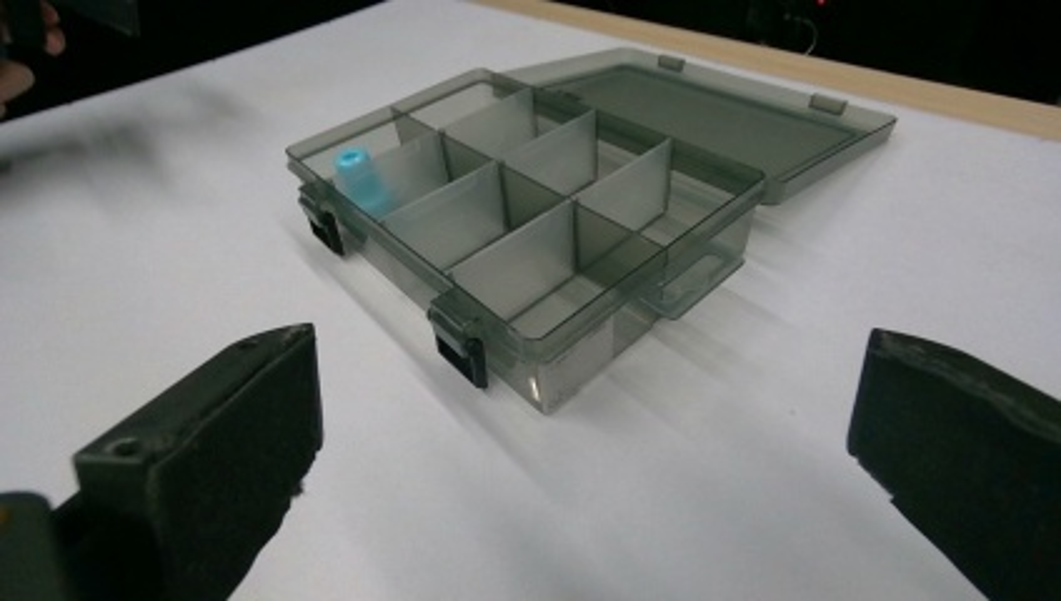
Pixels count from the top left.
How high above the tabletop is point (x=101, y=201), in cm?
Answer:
Its height is 0.0 cm.
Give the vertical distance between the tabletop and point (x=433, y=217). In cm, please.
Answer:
Its height is 3.2 cm.
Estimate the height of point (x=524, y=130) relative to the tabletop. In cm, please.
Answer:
It's 2.0 cm up.
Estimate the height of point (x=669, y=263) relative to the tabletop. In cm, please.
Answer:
Its height is 3.7 cm.
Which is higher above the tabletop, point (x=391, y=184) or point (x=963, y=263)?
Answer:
Point (x=391, y=184) is higher.
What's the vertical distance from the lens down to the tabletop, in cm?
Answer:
The camera is at 16.6 cm.
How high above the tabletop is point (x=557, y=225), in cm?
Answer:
Its height is 3.3 cm.
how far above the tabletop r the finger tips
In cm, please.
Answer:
The tips are 8.3 cm up.
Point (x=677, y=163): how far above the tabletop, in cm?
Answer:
It's 3.0 cm up.
